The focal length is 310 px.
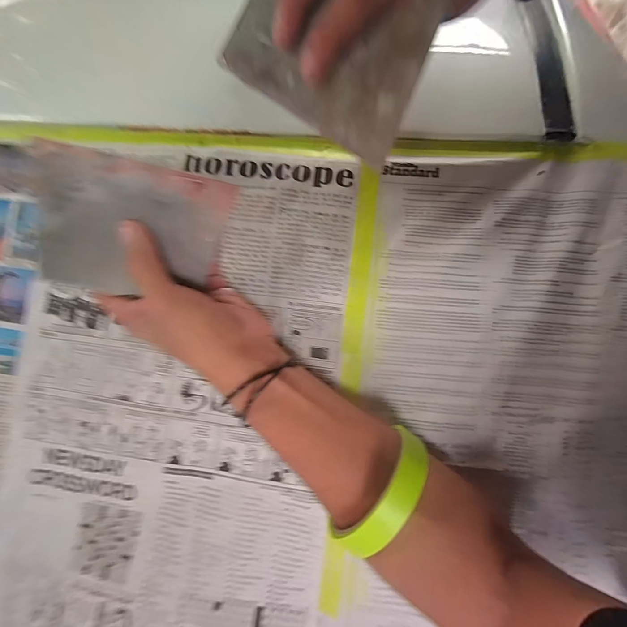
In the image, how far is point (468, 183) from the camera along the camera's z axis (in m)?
0.282

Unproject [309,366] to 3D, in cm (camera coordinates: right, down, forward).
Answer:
(-0.3, 4.8, 27.6)

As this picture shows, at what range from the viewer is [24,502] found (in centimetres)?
28.3

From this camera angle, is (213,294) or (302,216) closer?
(213,294)

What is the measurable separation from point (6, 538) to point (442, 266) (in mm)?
476

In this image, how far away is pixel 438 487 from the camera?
21.6 cm

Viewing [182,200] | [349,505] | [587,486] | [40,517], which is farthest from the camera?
[40,517]

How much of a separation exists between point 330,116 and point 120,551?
406mm

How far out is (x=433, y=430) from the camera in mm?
263

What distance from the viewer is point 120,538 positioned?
276 mm

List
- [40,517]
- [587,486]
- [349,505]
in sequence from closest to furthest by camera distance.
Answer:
[349,505] → [587,486] → [40,517]

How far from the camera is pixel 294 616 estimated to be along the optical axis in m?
0.264

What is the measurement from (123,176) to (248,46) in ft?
0.422

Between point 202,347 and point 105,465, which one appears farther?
point 105,465

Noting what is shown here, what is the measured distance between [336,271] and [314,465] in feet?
0.531

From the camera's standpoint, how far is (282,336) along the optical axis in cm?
27.8

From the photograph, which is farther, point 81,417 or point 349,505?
point 81,417

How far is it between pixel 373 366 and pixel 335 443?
3.31 inches

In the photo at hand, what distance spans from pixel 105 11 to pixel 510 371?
117.5cm

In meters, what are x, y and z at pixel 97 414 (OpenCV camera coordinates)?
(-0.200, 0.093, 0.283)

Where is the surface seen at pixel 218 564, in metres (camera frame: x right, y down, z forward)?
(-0.082, 0.217, 0.265)

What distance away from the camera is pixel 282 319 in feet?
0.916

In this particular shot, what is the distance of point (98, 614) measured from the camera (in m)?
0.263
